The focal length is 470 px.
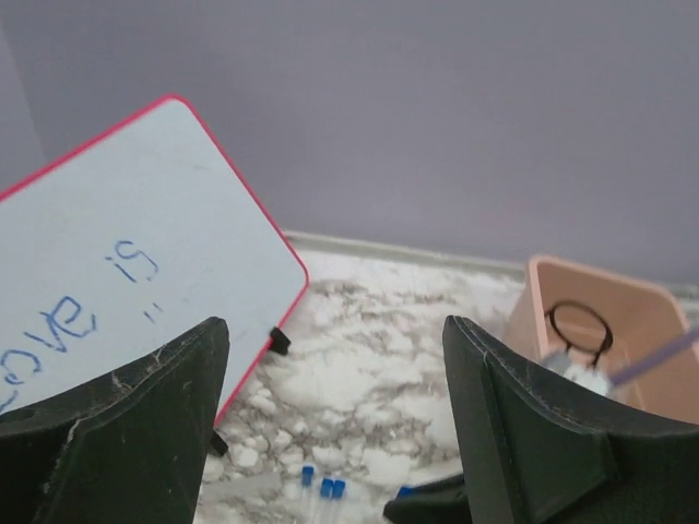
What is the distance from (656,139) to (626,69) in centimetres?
13.5

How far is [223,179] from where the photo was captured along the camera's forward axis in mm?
585

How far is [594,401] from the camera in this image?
3.20 inches

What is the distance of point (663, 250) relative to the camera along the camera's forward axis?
0.83 meters

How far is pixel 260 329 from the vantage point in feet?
1.93

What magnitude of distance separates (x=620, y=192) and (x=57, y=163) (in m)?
0.77

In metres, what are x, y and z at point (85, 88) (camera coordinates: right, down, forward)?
(-0.343, -0.225, 0.622)

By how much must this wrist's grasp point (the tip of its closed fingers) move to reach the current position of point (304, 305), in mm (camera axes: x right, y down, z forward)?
(-62, 42, 537)

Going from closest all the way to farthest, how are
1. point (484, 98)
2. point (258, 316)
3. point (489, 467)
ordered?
point (489, 467), point (258, 316), point (484, 98)

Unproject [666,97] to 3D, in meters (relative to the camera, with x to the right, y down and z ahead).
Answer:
(0.435, -0.225, 0.632)

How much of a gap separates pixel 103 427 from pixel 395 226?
2.414 ft

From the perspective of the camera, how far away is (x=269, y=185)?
0.74 m

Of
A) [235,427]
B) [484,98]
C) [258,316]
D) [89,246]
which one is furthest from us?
[484,98]

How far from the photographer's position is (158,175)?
51.6cm

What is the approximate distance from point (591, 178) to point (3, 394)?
0.78 meters

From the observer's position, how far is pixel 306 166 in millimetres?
712

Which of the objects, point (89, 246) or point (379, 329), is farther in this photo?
point (379, 329)

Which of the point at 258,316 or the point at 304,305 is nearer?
the point at 258,316

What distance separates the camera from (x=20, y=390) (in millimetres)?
382

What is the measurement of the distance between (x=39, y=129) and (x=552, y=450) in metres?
0.76

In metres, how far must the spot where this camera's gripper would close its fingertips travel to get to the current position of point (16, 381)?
0.36

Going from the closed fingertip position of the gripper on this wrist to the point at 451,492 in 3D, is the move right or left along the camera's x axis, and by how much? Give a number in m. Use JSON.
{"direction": "right", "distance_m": 0.073}

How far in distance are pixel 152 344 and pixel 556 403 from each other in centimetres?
46.3

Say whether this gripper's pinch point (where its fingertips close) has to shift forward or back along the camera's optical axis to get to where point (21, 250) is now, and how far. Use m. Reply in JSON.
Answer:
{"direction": "forward", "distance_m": 0.252}

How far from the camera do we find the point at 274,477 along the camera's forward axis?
0.51 meters

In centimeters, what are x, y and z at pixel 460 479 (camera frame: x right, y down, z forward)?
(7.9, 15.4, 33.0)

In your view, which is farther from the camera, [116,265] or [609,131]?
[609,131]
